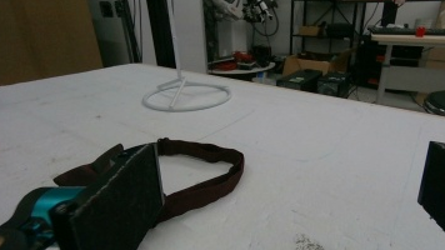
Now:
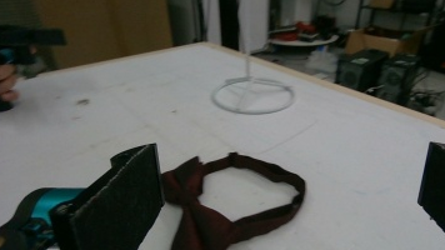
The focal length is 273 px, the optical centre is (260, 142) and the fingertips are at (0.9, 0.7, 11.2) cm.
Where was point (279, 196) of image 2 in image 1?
[216, 172]
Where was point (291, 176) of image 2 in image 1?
[228, 152]
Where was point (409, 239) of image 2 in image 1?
[354, 191]
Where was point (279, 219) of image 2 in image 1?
[216, 187]
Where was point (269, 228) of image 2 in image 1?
[206, 201]
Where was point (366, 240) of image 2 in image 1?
[311, 198]
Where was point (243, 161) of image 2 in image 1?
[175, 147]
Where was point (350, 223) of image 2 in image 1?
[293, 186]
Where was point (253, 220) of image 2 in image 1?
[185, 192]
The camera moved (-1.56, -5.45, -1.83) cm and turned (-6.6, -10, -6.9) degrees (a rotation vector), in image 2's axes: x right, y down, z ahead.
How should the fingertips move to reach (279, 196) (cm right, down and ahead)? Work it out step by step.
Same point in image 1: (216, 172)
Lens distortion: small
Corrected for the turn = (216, 172) rotated by (6.6, 10, 6.9) degrees = (263, 138)
Disparity in y = 138 − 196 = -58 px
Pixels from centre = 138 − 142 = -4 px
Depth = (focal length × move down − pixels from centre × move ahead) / disparity = (273 × (-5.45) − (-4) × (-1.83)) / (-58) = (-1487.85 − 7.32) / (-58) = -1495.17 / (-58) = 25.8 cm
Right of the camera = (x − centre x) × depth / focal length = (279 − 260) × 25.8 / 273 = 1.8 cm
Down from the camera = (y − centre y) × depth / focal length = (196 − 142) × 25.8 / 273 = 5.1 cm
From the fingertips = (right, down, depth) − fingertips = (1.8, 5.1, 25.8) − (0.9, 0.7, 11.2) = (0.9, 4.4, 14.6) cm
If I closed now, would that point be between the fingertips? no
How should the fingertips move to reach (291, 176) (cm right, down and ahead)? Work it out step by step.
Same point in image 1: (228, 152)
Lens distortion: small
Corrected for the turn = (228, 152) rotated by (6.6, 10, 6.9) degrees = (277, 119)
Disparity in y = 119 − 176 = -57 px
Pixels from centre = 119 − 142 = -23 px
Depth = (focal length × move down − pixels from centre × move ahead) / disparity = (273 × (-5.45) − (-23) × (-1.83)) / (-57) = (-1487.85 − 42.09) / (-57) = -1529.94 / (-57) = 26.8 cm
Right of the camera = (x − centre x) × depth / focal length = (291 − 260) × 26.8 / 273 = 3.0 cm
Down from the camera = (y − centre y) × depth / focal length = (176 − 142) × 26.8 / 273 = 3.3 cm
From the fingertips = (right, down, depth) − fingertips = (3.0, 3.3, 26.8) − (0.9, 0.7, 11.2) = (2.1, 2.6, 15.6) cm
If I closed now, would that point be between the fingertips? no
